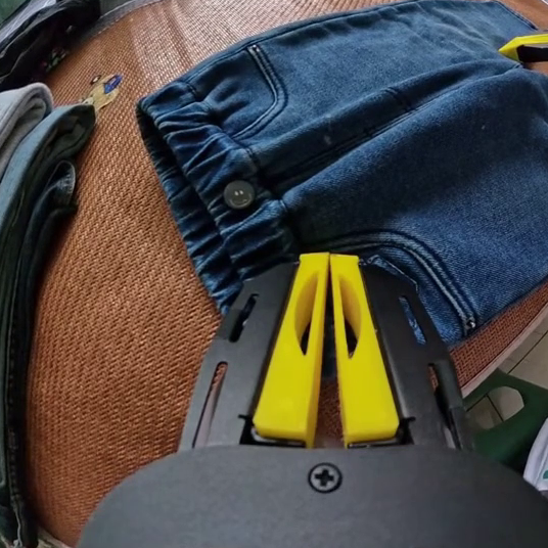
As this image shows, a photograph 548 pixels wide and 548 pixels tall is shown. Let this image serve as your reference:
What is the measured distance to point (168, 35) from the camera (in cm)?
39.2

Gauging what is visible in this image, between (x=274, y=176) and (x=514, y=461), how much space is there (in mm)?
635

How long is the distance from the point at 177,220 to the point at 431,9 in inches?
22.84

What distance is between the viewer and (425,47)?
0.31m

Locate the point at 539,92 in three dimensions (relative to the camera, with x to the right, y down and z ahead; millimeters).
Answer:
(328, -234, 211)

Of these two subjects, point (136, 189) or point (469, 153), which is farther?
point (136, 189)

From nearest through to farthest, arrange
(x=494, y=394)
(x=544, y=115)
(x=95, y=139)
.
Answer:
(x=544, y=115)
(x=95, y=139)
(x=494, y=394)

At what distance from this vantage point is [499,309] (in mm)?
201

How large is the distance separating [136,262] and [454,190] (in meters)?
0.32

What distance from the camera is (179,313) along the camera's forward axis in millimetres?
249

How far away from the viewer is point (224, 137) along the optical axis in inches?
10.11

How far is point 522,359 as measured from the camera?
0.77 meters

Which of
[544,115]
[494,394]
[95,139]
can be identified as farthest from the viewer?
[494,394]

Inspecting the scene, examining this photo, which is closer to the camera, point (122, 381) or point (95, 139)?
point (122, 381)

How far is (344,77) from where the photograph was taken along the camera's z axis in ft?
0.96

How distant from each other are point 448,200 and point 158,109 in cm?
30.0

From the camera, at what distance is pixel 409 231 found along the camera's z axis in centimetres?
22.3

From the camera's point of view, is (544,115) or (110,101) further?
(110,101)

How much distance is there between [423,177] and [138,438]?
0.36 m

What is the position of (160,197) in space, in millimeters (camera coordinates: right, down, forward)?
(-122, -77, 287)

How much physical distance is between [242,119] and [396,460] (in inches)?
12.27

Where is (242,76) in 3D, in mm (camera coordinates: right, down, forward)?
(-47, -233, 295)

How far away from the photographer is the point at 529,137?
223mm
